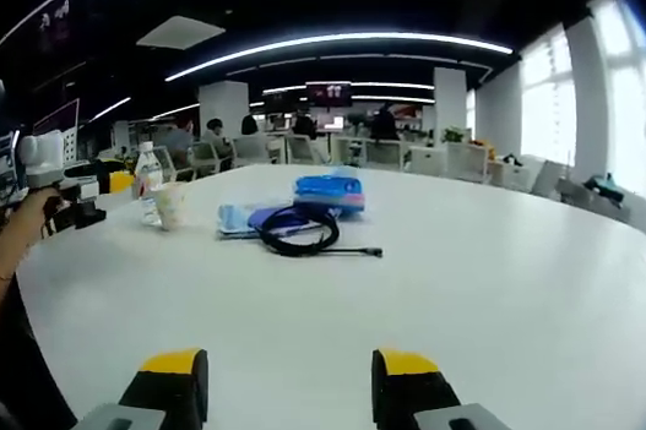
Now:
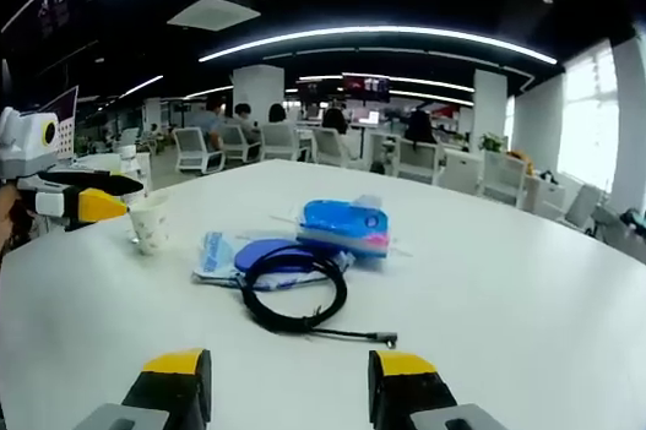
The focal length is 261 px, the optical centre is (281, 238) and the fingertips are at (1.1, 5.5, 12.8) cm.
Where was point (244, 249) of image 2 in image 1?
[254, 214]
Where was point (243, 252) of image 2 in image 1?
[254, 216]
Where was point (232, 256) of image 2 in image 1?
[245, 219]
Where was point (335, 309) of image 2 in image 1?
[332, 240]
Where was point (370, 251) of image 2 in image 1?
[352, 205]
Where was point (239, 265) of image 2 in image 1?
[253, 224]
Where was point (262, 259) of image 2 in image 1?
[272, 216]
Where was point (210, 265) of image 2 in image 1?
[229, 226]
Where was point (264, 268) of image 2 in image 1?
[273, 224]
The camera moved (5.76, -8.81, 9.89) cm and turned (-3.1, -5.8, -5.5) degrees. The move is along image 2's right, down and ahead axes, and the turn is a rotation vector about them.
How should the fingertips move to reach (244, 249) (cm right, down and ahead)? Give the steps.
Match in image 1: (254, 214)
Lens distortion: small
Corrected for the turn = (254, 214) rotated by (3.1, 5.8, 5.5) degrees = (283, 199)
Shift in y = 199 − 249 = -50 px
Pixels from centre = 199 − 238 = -39 px
Depth = (focal length × move down − pixels from centre × move ahead) ÷ shift = (261 × (-8.81) − (-39) × 9.89) ÷ (-50) = (-2299.41 − (-385.71)) ÷ (-50) = -1913.7 ÷ (-50) = 38.3 cm
Right of the camera = (x − centre x) × depth ÷ focal length = (244 − 281) × 38.3 ÷ 261 = -5.4 cm
Down from the camera = (y − centre y) × depth ÷ focal length = (249 − 238) × 38.3 ÷ 261 = 1.6 cm
Offset = (right, down, depth) − fingertips = (-5.4, 1.6, 38.3) − (1.1, 5.5, 12.8) = (-6.5, -3.9, 25.5) cm
If I closed now, would that point be between the fingertips? no
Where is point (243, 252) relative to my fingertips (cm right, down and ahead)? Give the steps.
Match in image 1: (254, 216)
Lens distortion: small
Corrected for the turn = (254, 216) rotated by (3.1, 5.8, 5.5) degrees = (283, 201)
Shift in y = 201 − 252 = -51 px
Pixels from centre = 201 − 238 = -37 px
Depth = (focal length × move down − pixels from centre × move ahead) ÷ shift = (261 × (-8.81) − (-37) × 9.89) ÷ (-51) = (-2299.41 − (-365.93)) ÷ (-51) = -1933.48 ÷ (-51) = 37.9 cm
Right of the camera = (x − centre x) × depth ÷ focal length = (243 − 281) × 37.9 ÷ 261 = -5.5 cm
Down from the camera = (y − centre y) × depth ÷ focal length = (252 − 238) × 37.9 ÷ 261 = 2.0 cm
Offset = (right, down, depth) − fingertips = (-5.5, 2.0, 37.9) − (1.1, 5.5, 12.8) = (-6.6, -3.5, 25.1) cm
If I closed now, would that point be between the fingertips? no
